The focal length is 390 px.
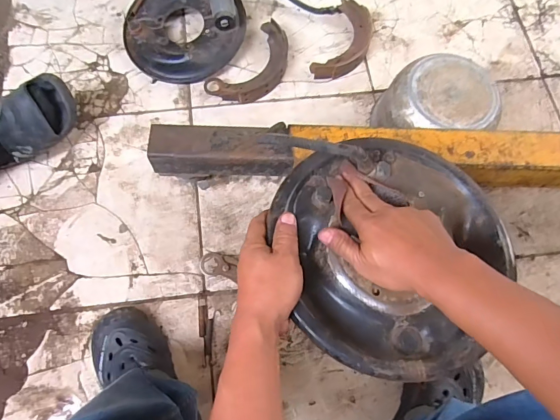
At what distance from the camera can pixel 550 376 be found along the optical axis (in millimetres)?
274

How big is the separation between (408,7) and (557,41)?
0.35 m

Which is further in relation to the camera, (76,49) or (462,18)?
(462,18)

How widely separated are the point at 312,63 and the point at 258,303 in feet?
2.20

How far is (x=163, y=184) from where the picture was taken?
0.77 m

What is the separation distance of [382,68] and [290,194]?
0.59 metres

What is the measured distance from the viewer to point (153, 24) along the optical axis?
85.3 cm

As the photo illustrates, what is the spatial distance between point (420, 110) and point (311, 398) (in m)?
0.54

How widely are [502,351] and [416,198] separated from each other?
0.20 m

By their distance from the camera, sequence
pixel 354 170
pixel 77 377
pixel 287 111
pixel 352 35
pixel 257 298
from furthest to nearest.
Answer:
pixel 352 35 → pixel 287 111 → pixel 77 377 → pixel 354 170 → pixel 257 298

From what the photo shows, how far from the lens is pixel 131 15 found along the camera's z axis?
34.39 inches

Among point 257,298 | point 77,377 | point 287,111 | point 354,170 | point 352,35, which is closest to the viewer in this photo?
point 257,298

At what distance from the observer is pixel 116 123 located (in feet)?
2.66

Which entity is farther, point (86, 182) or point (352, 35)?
point (352, 35)

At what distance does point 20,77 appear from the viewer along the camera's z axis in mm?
833

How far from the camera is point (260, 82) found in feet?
2.76

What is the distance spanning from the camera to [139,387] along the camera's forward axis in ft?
1.51

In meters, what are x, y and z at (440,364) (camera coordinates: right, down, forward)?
(0.154, 0.149, 0.373)

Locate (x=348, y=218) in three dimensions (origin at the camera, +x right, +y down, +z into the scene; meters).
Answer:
(0.073, 0.009, 0.424)

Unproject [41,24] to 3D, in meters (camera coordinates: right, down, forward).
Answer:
(-0.541, -0.418, 0.878)

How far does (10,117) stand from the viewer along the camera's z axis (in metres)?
0.67

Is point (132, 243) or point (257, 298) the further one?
point (132, 243)

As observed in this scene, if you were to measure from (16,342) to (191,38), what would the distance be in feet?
2.35
